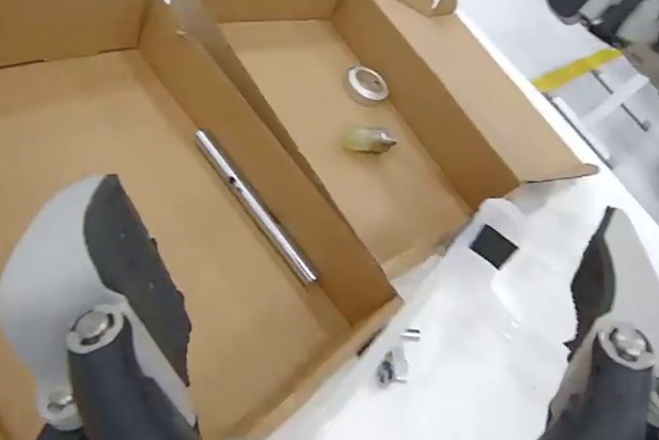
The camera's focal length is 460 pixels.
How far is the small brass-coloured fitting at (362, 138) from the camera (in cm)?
46.9
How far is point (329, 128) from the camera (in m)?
0.455
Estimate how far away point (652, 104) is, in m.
3.055
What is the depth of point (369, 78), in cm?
52.0
